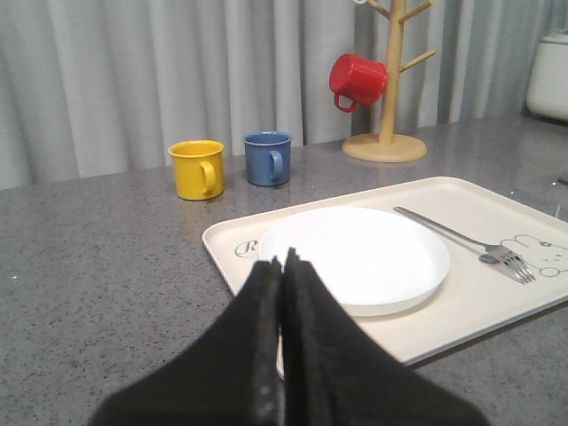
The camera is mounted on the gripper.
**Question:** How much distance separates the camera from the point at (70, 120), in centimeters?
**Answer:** Looks like 68.5 cm.

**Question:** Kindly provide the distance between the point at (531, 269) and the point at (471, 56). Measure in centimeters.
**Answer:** Around 68.1 cm, point to point.

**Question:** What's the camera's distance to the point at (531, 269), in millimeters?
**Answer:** That's 431 mm.

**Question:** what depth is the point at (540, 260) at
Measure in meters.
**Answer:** Around 0.444 m.

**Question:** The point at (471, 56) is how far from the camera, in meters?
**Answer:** 0.971 m from the camera.

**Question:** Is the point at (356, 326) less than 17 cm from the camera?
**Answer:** yep

